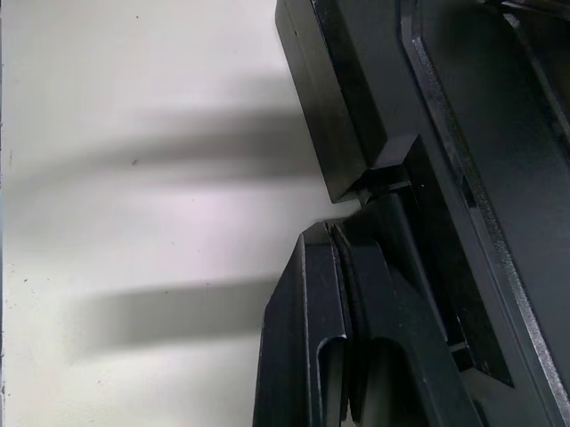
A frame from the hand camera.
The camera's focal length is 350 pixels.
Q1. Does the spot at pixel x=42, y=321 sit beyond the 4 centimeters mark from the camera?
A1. Yes.

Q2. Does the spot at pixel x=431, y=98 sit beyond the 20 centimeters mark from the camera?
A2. No.

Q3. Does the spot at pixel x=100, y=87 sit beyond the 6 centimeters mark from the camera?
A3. Yes.

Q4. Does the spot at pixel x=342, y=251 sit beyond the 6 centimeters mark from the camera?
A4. Yes.

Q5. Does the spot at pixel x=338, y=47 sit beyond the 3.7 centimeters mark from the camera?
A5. Yes.

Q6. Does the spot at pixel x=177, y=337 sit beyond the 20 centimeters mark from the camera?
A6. No.

